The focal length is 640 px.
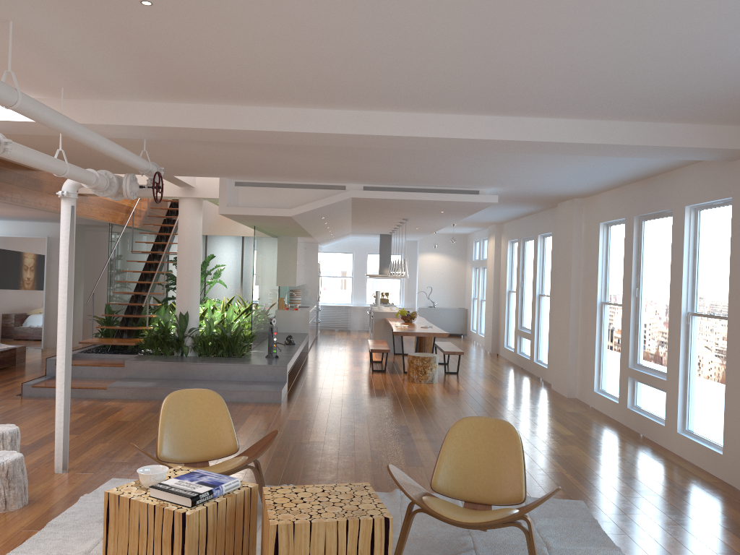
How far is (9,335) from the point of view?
11882 millimetres

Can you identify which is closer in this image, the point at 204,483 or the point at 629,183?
the point at 204,483

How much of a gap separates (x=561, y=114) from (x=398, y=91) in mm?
1274

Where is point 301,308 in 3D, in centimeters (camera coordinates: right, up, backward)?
(-144, -65, -1355)

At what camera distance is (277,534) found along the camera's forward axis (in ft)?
9.09

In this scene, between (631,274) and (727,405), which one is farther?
(631,274)

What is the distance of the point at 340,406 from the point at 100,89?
460cm

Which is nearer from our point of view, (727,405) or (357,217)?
(727,405)

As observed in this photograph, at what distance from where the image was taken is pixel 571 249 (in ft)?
28.5

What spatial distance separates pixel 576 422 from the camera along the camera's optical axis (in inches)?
285

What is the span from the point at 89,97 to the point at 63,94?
25 centimetres

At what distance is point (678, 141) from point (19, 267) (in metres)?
11.4

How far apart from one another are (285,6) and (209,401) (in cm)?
282

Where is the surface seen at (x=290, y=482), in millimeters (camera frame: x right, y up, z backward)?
(-607, -1558, -4873)

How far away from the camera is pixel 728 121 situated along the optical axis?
4.67 metres

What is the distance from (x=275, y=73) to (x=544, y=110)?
75.2 inches

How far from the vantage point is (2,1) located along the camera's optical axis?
2.93m

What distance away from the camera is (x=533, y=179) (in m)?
7.13

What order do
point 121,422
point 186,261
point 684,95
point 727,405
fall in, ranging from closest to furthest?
point 684,95 → point 727,405 → point 121,422 → point 186,261

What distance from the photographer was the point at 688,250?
6.01m

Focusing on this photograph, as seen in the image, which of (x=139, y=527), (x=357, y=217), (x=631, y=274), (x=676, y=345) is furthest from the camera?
(x=357, y=217)

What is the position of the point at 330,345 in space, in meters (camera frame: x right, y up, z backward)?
(-0.86, -1.48, -13.99)

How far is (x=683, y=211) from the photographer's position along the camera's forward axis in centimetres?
604
